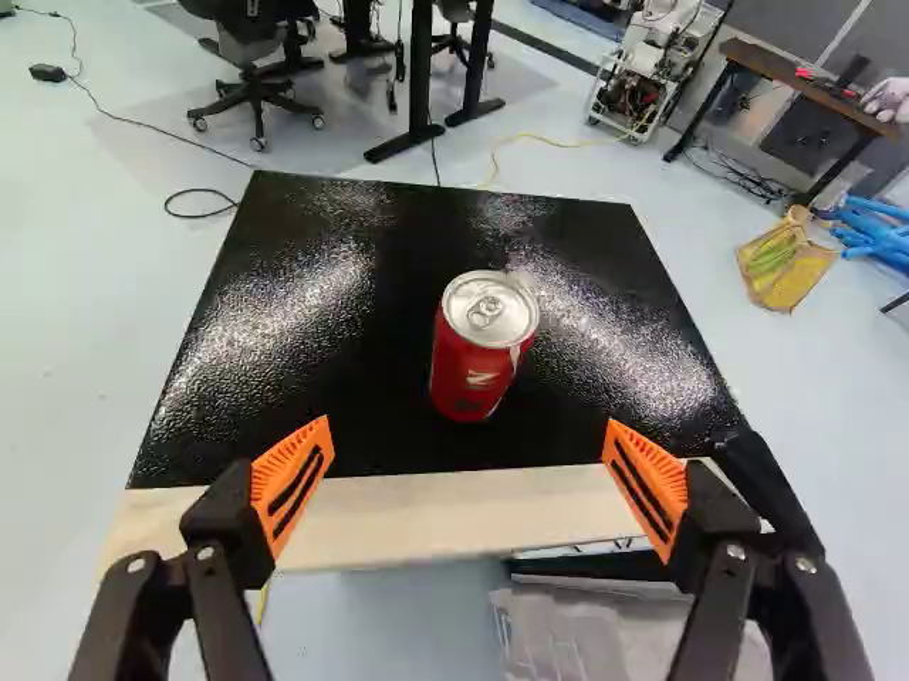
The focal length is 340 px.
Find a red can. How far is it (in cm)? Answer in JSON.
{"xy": [487, 318], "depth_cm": 18.5}
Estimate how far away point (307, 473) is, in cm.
15.3
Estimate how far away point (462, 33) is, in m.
2.866
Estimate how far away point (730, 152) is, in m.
2.541
